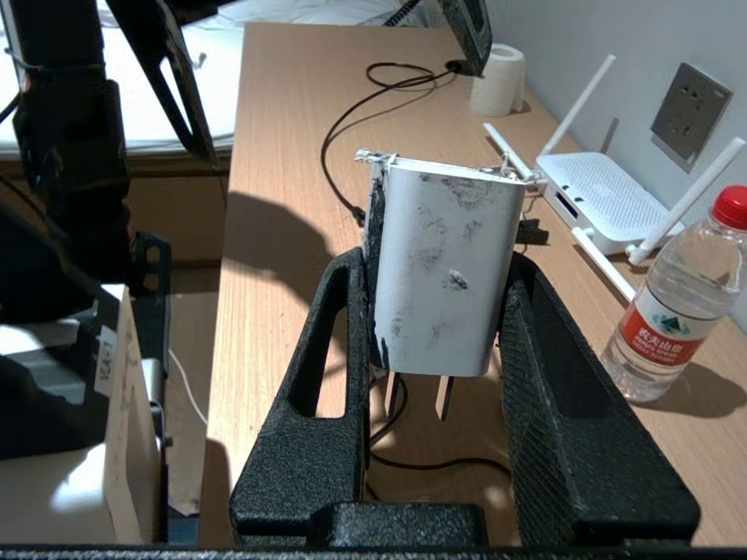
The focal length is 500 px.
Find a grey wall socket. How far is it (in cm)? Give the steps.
Position in the image: (691, 112)
Edges: (665, 153), (709, 76)
Apparent size = √((709 − 665)² + (153 − 76)²) = 89 px
True size ≈ 10.8 cm
Distance = focal length × true size ÷ apparent size = 500 × 10.8 ÷ 89 = 60.7 cm
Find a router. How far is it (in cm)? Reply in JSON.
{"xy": [597, 194], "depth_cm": 67.7}
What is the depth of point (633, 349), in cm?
43.0
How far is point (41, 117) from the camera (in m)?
0.452
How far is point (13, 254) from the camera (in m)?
0.254
